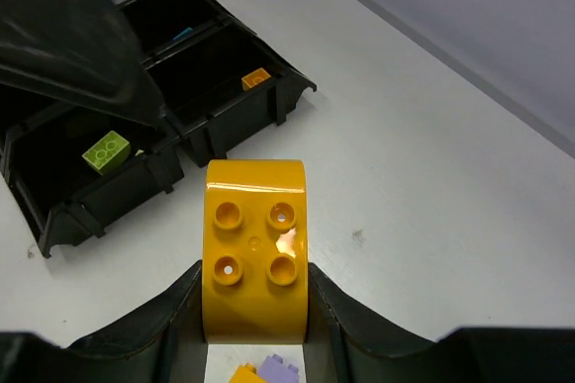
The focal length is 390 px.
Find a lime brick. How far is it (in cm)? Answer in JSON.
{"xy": [110, 152], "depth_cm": 45.5}
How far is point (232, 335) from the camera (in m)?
0.118
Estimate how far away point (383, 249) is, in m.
0.398
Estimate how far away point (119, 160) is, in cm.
45.7
